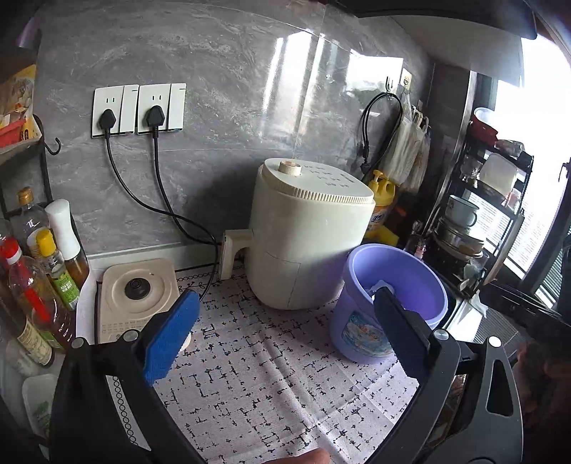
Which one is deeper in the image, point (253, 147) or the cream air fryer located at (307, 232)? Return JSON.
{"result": "point (253, 147)"}

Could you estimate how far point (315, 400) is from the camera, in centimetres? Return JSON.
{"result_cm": 26.6}

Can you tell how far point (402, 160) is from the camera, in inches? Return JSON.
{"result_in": 24.1}

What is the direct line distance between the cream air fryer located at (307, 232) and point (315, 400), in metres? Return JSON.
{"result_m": 0.272}

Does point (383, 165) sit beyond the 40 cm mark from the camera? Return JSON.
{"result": true}

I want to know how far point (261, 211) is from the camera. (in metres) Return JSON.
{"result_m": 0.362}

